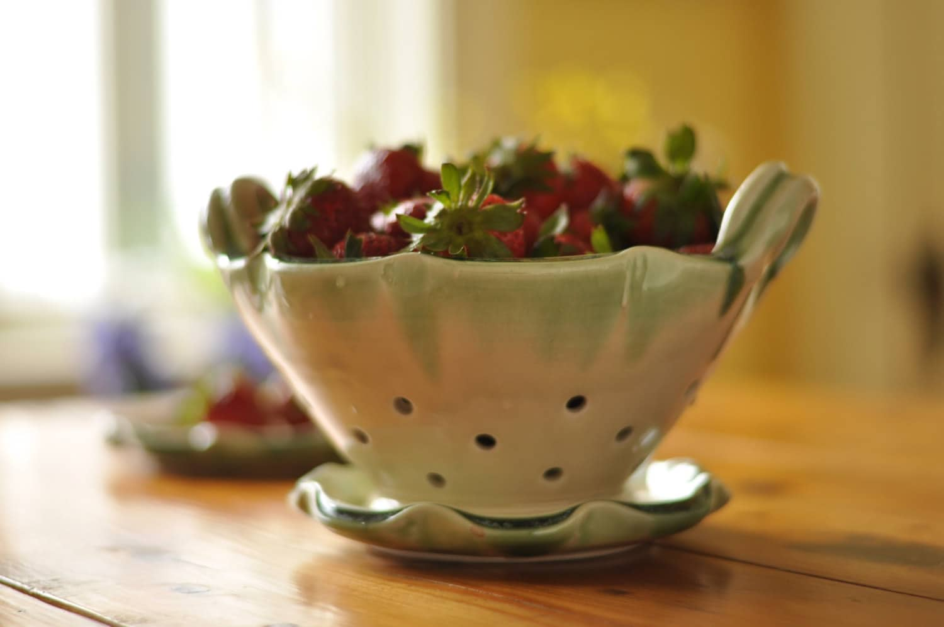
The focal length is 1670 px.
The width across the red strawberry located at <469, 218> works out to 3.8 centimeters.
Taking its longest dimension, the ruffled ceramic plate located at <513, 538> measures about 13.8 centimeters.
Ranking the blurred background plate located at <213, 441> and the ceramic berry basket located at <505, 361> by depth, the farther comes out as the blurred background plate.
